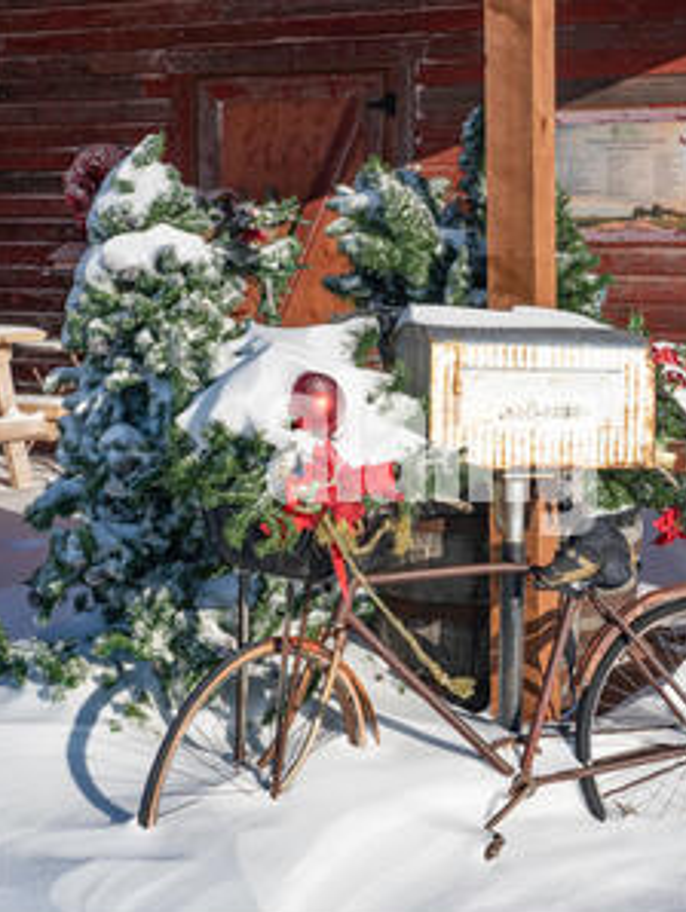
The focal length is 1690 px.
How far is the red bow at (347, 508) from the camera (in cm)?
407.0
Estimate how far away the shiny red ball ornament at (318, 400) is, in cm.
418.4
